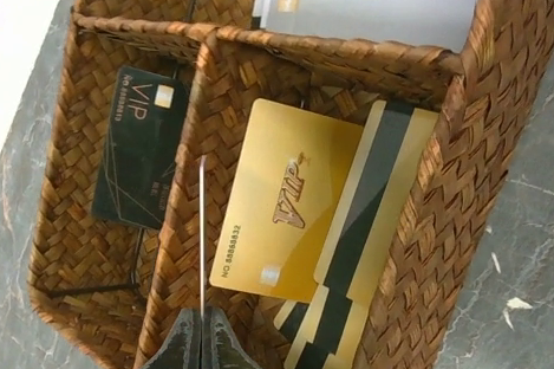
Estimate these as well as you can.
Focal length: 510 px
I want to know how far the black card @ (151, 97) is from the camera.
Answer:
roughly 277 millimetres
I want to know how far the gold card @ (297, 151) is from the camera.
Answer:
roughly 224 millimetres
I need the width of the gold card @ (297, 151).
Answer:
roughly 49 millimetres
What does the gold card @ (297, 151) measure lengthwise?
Answer:
roughly 84 millimetres
